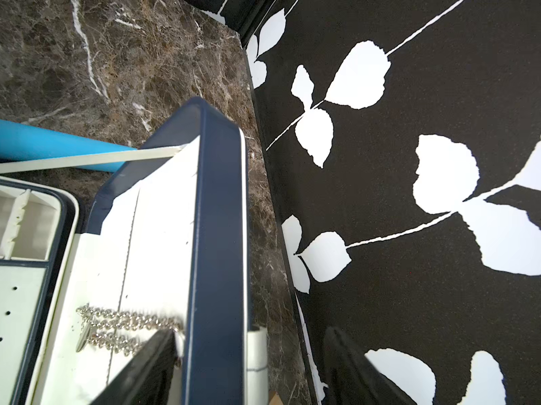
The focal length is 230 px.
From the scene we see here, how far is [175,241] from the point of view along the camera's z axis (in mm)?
112

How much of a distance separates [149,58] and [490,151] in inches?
18.30

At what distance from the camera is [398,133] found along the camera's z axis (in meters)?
0.31

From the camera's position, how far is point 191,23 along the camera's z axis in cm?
45.8

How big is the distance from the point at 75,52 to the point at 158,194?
11.81 inches

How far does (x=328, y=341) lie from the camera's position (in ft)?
0.29

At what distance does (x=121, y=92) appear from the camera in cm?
30.8

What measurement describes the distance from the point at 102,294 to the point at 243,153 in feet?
0.46

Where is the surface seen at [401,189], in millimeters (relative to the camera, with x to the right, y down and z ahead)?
(163, -15, 306)

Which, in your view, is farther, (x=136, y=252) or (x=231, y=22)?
(x=231, y=22)

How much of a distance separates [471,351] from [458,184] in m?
0.16

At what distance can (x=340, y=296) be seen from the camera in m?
0.35

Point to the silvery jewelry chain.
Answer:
(128,324)

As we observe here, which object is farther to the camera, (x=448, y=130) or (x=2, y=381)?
(x=448, y=130)

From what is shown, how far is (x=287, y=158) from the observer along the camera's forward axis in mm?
447

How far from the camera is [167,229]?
12.1 cm

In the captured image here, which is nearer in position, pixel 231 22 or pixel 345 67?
pixel 345 67

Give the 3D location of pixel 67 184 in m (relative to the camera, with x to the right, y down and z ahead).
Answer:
(-0.227, -0.019, 0.230)
